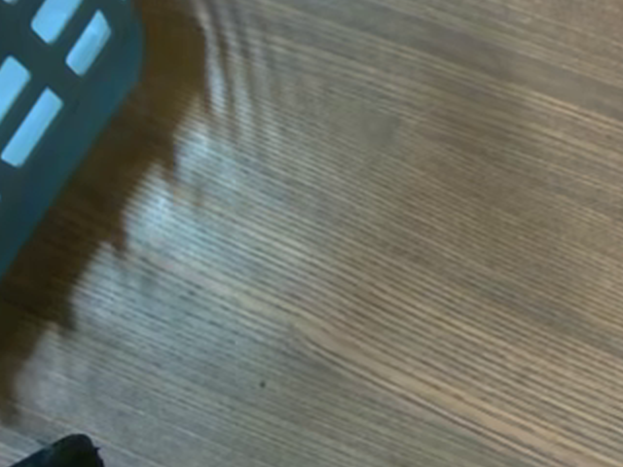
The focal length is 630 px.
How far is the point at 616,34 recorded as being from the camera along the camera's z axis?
0.842 ft

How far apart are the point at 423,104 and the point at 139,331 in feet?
0.475

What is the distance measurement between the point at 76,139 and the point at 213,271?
0.229 ft

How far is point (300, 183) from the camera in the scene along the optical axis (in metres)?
0.261

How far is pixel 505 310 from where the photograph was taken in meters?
0.237

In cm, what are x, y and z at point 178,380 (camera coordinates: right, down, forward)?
(-4.9, 5.6, 24.9)

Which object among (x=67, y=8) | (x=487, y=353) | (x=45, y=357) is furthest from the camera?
(x=45, y=357)

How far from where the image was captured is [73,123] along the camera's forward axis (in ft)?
0.797

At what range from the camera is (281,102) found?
0.270 m

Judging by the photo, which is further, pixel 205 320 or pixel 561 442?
pixel 205 320

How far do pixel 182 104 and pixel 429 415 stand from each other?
0.530 feet

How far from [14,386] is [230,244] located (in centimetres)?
9.5

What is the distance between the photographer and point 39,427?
0.828 feet

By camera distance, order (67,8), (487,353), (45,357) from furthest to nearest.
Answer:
(45,357), (487,353), (67,8)

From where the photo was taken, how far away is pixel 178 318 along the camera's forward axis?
0.837ft

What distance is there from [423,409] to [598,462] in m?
0.068

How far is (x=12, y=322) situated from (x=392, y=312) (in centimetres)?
14.6

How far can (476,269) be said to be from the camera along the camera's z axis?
242 millimetres

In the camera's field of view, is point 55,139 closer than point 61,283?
Yes

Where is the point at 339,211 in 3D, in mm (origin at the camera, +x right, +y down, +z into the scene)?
(12, -9, 256)

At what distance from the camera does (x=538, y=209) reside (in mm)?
244

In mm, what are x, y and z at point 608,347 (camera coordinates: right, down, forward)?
(114, 44, 228)
